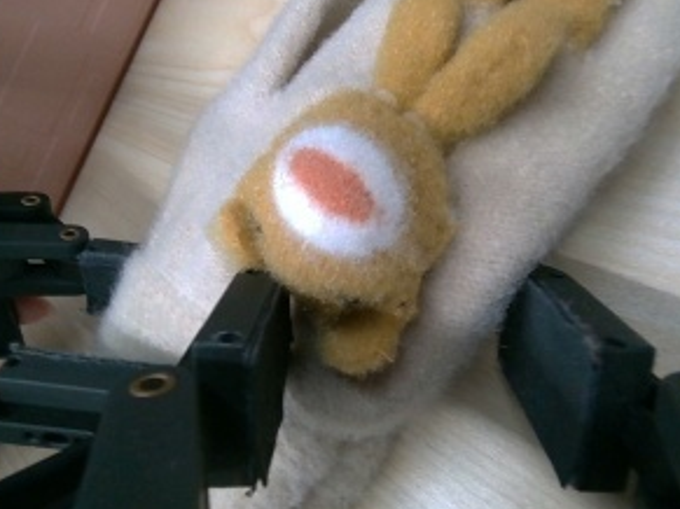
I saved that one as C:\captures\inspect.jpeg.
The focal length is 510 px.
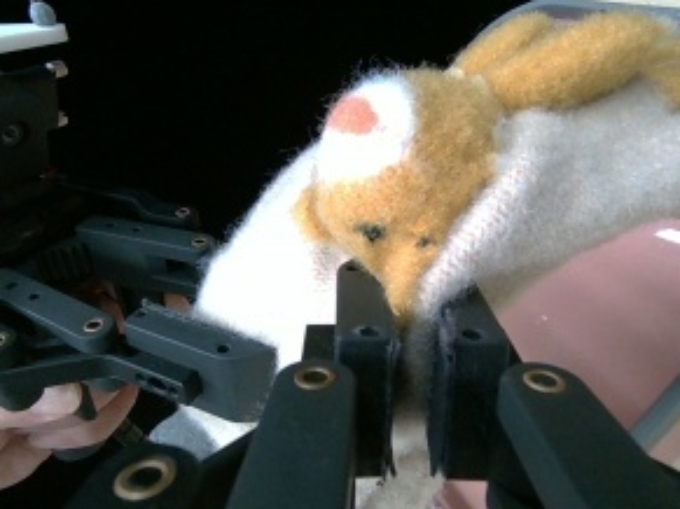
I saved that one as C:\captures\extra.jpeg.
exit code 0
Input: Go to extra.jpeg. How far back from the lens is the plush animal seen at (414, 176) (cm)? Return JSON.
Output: {"estimate_cm": 8.7}
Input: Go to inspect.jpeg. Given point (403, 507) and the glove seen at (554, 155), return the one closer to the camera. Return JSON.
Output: {"estimate": "glove seen at (554, 155)"}
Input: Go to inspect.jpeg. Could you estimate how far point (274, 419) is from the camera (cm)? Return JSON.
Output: {"estimate_cm": 7.9}
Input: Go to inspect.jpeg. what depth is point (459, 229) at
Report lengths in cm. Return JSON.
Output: {"estimate_cm": 9.1}
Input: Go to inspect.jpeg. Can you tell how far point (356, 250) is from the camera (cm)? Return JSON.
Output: {"estimate_cm": 8.2}
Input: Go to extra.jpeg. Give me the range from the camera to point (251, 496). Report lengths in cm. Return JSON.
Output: {"estimate_cm": 4.8}
